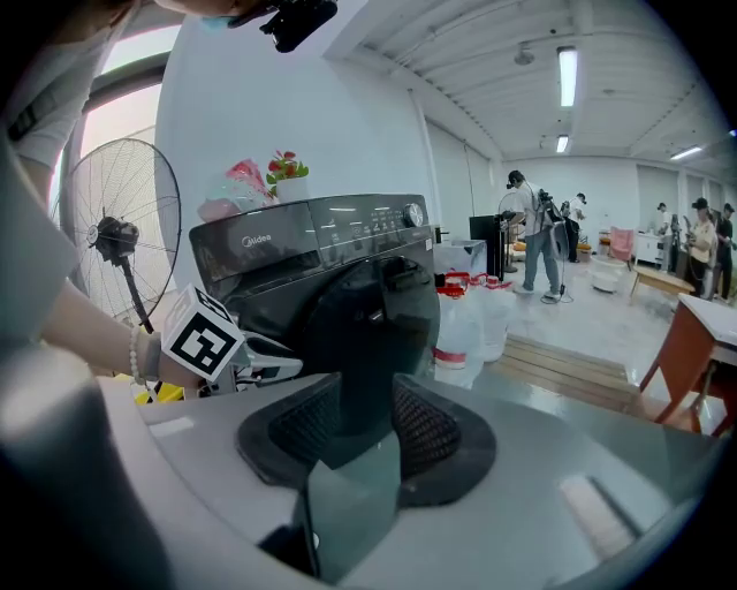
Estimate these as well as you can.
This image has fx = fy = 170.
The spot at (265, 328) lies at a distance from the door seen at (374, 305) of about 21.2 cm.
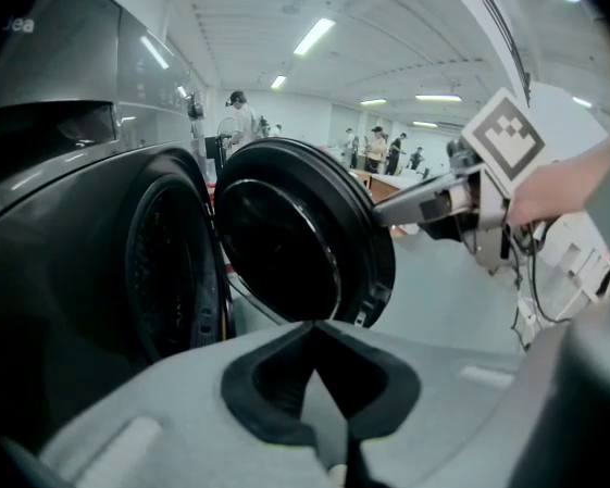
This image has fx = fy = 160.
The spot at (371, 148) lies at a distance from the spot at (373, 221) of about 376.9 cm.
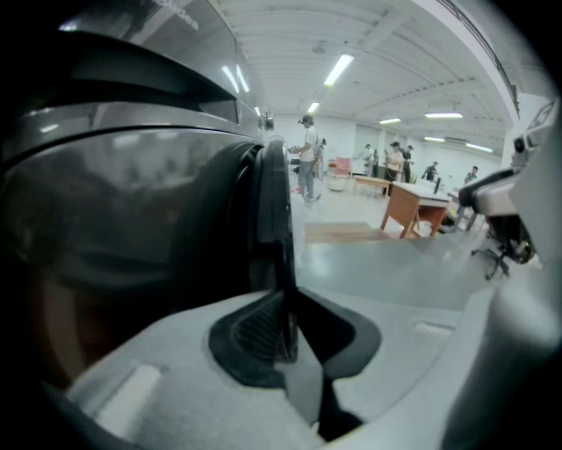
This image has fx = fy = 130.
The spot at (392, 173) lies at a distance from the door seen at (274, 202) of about 394.9 cm.
